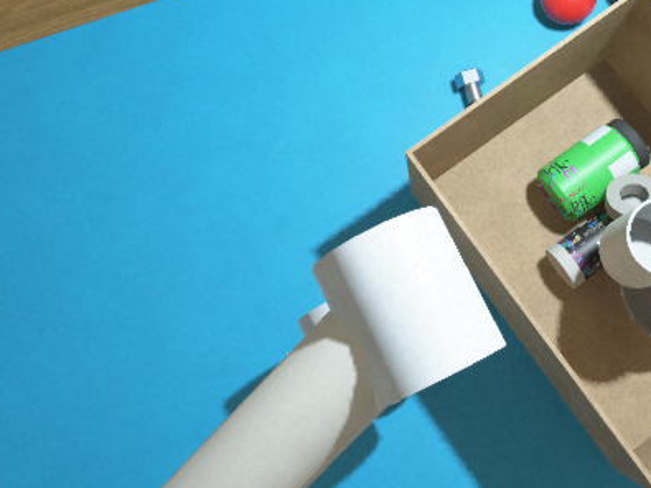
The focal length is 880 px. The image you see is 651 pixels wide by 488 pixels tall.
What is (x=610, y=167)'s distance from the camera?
97.1 cm

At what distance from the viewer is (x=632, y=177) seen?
968 mm

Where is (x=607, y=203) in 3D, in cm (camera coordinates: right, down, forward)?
(31.6, -4.5, 96.0)

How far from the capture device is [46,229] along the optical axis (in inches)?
44.20

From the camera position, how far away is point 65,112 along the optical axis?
1.140m

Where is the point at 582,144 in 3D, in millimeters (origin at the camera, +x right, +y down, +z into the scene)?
(298, -115, 990)

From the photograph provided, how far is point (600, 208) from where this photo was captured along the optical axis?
1.036 meters

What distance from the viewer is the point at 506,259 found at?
41.07 inches

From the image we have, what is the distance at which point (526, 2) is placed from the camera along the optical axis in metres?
1.083

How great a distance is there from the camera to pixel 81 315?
43.43 inches

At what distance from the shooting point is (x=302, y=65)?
1109 mm

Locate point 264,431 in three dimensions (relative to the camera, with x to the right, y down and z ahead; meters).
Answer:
(-0.042, 0.130, 0.624)
